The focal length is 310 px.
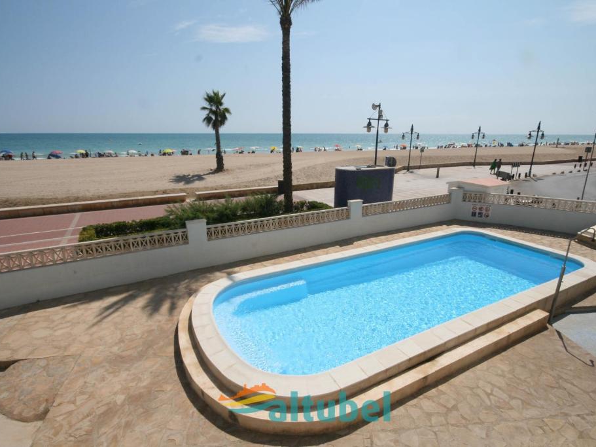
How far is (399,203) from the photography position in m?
17.4

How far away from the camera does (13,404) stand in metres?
6.73

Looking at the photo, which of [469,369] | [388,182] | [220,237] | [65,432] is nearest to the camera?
[65,432]

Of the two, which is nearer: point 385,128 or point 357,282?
point 357,282

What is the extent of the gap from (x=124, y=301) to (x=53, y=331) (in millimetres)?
1943

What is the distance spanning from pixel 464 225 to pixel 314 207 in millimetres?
9144

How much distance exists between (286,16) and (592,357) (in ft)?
59.3

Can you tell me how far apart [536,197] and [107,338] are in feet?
68.8

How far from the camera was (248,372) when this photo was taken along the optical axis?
6.77 meters

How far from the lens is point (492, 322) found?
851cm

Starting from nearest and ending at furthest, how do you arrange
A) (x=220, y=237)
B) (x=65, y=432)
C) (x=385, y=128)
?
(x=65, y=432)
(x=220, y=237)
(x=385, y=128)

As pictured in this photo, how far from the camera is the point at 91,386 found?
6990 mm

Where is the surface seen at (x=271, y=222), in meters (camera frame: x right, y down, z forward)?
(-1.18, -0.03, 14.03)

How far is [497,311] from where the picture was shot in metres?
8.91

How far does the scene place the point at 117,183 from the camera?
1261 inches

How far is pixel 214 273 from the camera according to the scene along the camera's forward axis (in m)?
12.5

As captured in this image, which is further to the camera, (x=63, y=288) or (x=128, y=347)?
(x=63, y=288)

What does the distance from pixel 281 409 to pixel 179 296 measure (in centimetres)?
606

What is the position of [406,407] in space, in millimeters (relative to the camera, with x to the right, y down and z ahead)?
(2274, 3839, 6388)

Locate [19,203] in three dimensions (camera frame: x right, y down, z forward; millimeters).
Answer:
(-19898, -1408, 22439)

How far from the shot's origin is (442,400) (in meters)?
6.55

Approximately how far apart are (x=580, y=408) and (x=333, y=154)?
60.5 meters

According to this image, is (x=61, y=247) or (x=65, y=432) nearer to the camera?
(x=65, y=432)
